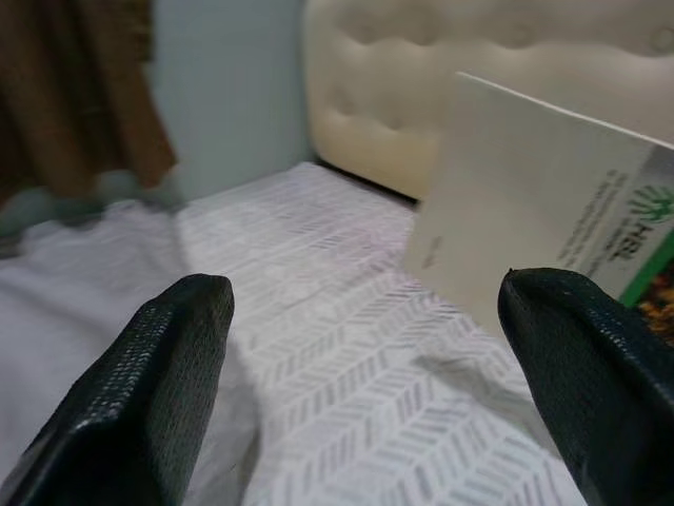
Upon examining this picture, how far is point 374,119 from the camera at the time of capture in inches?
32.69

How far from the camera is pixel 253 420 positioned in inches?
17.09

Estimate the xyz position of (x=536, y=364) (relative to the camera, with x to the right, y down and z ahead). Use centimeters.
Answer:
(4.0, 2.2, 8.5)

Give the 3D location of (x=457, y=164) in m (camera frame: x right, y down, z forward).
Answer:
(0.096, -0.071, 0.343)

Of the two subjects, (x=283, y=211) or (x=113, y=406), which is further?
(x=283, y=211)

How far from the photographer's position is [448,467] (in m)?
0.395

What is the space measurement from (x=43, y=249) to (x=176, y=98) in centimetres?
38.0

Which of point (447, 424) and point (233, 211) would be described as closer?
point (447, 424)

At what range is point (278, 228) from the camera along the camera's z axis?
0.810 m

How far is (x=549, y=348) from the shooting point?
0.263 feet

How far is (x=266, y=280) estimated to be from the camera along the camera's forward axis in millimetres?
674

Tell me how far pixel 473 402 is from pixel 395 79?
0.571 meters

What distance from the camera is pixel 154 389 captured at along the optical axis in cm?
6.1

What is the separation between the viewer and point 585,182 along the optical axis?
0.906 feet

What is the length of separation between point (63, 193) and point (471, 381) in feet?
2.417

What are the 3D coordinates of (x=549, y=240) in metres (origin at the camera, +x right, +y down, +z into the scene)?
(0.152, -0.008, 0.306)

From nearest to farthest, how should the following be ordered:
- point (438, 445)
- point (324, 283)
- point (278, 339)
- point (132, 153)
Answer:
point (438, 445) → point (278, 339) → point (324, 283) → point (132, 153)

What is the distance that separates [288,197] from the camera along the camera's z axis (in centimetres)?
91.3

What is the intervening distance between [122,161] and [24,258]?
0.241 meters

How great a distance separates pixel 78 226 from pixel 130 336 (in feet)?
2.860

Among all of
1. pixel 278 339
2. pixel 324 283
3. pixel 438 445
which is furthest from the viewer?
pixel 324 283

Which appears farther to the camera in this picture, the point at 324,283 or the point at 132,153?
the point at 132,153

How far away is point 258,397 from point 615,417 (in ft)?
1.507
